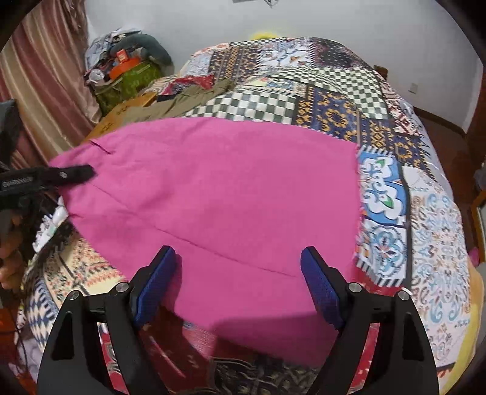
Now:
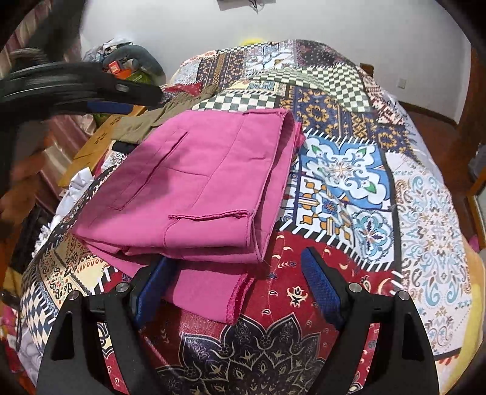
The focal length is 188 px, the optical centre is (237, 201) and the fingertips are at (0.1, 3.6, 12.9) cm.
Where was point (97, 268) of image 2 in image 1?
[110, 283]
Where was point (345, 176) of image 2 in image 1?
[363, 188]
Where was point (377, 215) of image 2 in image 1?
[392, 231]
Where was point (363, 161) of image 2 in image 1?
[381, 173]
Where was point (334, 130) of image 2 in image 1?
[353, 137]
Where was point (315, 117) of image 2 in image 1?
[335, 122]
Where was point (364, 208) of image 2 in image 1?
[381, 223]
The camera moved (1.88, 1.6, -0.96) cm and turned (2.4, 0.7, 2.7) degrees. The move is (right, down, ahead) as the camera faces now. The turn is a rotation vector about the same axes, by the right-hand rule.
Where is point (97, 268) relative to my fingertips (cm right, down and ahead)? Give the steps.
In image 1: (110, 283)
Lens distortion: too large to triangulate
Estimated depth ≈ 11.2 cm
Right of the camera ≈ -11.2 cm
Down from the camera ≈ 5.3 cm
From the fingertips = (right, down, depth) - fingertips = (-11.2, 5.3, 11.2) - (0.1, 3.6, 12.9) = (-11.3, 1.7, -1.7) cm
Between the fingers? no
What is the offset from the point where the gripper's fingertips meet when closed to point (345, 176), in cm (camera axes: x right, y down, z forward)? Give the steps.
In image 1: (363, 188)
Lens distortion: too large to triangulate
Estimated depth ≈ 21.7 cm
Right of the camera ≈ 14.2 cm
Down from the camera ≈ -3.2 cm
From the fingertips = (right, down, depth) - fingertips = (14.2, -3.2, 21.7) - (0.1, 3.6, 12.9) = (14.1, -6.8, 8.8) cm
Between the fingers? no
